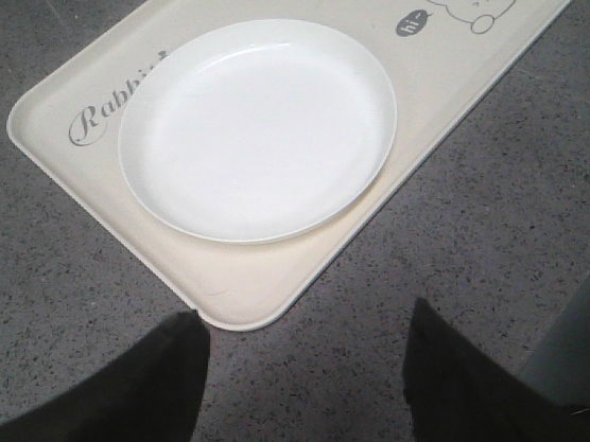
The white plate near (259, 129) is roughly 18.4 centimeters across.
